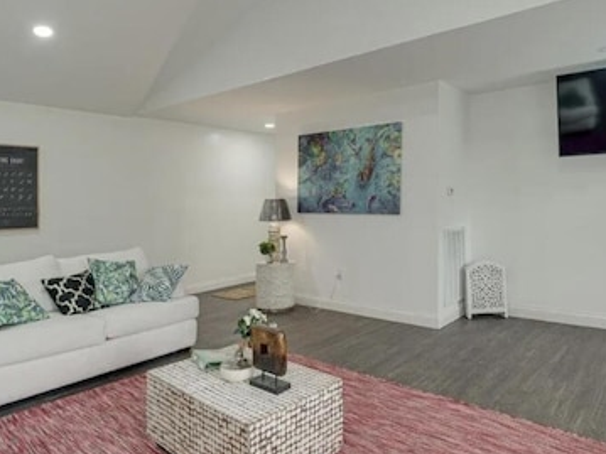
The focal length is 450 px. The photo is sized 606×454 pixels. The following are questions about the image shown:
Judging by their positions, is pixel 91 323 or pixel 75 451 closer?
pixel 75 451

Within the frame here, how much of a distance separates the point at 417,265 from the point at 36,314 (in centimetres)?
328

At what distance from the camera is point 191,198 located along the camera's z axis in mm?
6613

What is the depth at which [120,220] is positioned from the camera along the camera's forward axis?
19.3 feet

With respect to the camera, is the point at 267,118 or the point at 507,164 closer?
the point at 507,164

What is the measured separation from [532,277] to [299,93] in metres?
3.14

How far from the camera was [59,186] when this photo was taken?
5.38 m

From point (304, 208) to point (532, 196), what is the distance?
102 inches

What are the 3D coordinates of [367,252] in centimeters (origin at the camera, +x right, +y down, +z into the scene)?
(73, 27, 502)

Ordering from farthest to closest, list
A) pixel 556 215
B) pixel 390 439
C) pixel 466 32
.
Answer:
pixel 556 215, pixel 466 32, pixel 390 439

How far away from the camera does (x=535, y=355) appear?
358cm

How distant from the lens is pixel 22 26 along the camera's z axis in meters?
3.89

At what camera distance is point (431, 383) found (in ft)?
10.2

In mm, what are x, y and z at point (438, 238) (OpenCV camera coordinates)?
(1354, 112, 4428)

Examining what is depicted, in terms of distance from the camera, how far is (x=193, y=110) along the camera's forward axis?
221 inches

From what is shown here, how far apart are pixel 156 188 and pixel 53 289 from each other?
2871 mm

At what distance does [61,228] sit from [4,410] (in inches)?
113

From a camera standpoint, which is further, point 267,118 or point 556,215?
point 267,118

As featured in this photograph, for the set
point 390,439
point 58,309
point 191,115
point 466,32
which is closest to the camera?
point 390,439

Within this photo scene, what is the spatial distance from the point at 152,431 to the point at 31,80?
3.89 metres

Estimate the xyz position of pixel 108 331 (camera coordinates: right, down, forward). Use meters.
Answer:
(-1.39, 0.75, 3.43)

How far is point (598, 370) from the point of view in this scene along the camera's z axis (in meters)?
3.22

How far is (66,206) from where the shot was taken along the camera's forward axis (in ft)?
17.8
